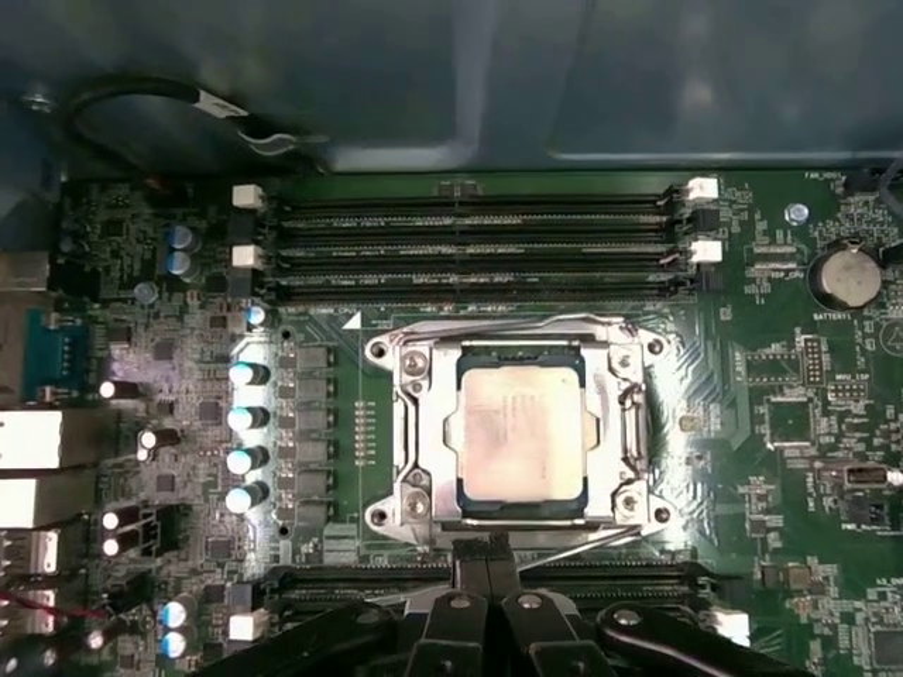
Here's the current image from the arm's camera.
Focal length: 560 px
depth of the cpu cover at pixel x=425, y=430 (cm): 18.3
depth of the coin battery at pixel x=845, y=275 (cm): 18.7
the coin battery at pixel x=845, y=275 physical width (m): 0.023
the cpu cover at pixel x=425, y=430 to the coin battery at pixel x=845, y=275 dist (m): 0.150
